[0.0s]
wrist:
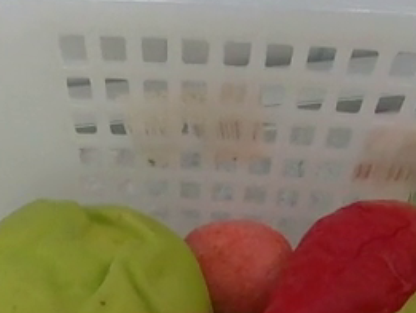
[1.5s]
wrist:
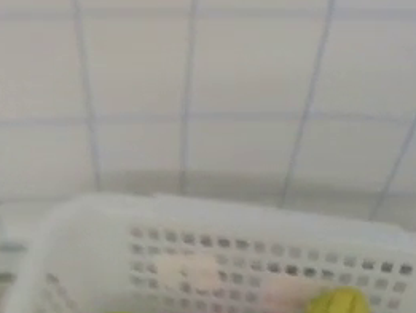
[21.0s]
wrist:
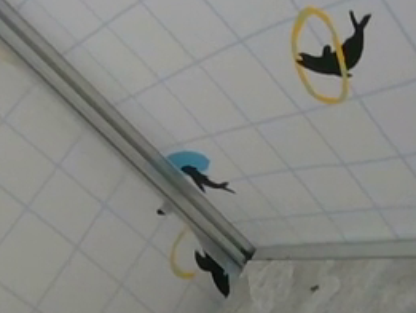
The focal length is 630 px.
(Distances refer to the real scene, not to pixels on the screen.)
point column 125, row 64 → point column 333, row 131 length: 250 millimeters
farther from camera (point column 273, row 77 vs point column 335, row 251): Point column 335, row 251
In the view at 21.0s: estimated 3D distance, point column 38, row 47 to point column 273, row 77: 302 millimeters
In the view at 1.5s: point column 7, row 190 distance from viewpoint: 438 millimeters
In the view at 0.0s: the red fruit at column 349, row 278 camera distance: 162 millimeters
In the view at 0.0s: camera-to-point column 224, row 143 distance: 187 millimeters
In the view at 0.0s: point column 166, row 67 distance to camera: 168 millimeters
